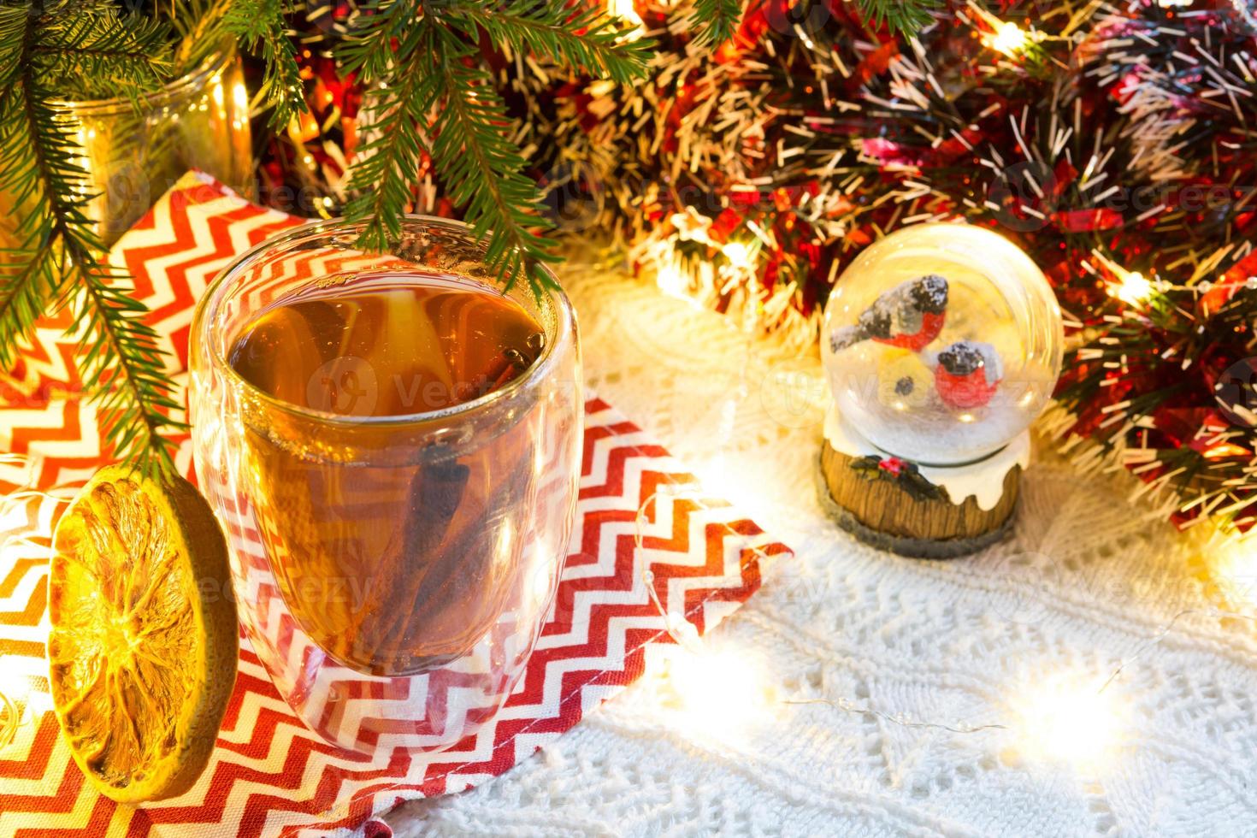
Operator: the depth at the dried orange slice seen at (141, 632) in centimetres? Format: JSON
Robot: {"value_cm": 41.0}
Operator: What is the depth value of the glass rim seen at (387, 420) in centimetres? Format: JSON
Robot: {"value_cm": 36.2}
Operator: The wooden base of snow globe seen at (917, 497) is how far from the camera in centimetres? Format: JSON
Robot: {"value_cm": 49.4}
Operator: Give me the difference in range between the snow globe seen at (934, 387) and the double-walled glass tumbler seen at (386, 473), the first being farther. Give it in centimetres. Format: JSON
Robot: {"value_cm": 10.9}
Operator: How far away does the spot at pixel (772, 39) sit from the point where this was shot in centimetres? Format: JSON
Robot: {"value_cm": 51.6}
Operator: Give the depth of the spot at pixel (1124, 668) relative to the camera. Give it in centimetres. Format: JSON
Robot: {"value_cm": 47.1}
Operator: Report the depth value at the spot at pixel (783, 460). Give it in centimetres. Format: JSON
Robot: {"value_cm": 53.4}
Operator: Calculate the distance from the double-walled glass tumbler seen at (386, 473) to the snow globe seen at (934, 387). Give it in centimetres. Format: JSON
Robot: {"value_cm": 16.6}
